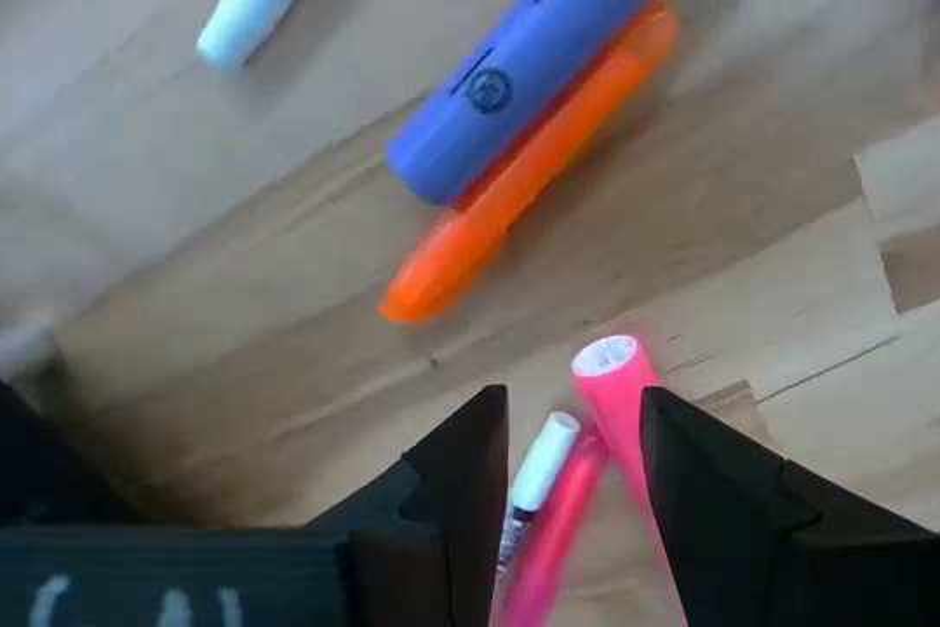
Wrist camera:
Input: Measure the sideways offset of the white-barrelled marker at (549, 451) from the jaws. Use mm. Roughly is fine. Count right as positive.
Output: -6
Input: is the orange marker at (455, 251) left of the jaws
Write 1 for yes and 0 for no.
Output: 1
Input: which way in the cam pic up or down so the jaws face the white-barrelled marker at (549, 451)
Output: down
Input: By how much should the gripper move forward to bring its tips level with the white-barrelled marker at (549, 451), in mm? Roughly is fine.
Output: 31
Input: find the forward offset of the orange marker at (455, 251) from the fingertips along the gripper's pointing direction
Use mm. Roughly is fine.
Output: 24
Input: Which way, up or down in its own camera frame, should the end effector shift to point directly at the orange marker at (455, 251)?
Output: up
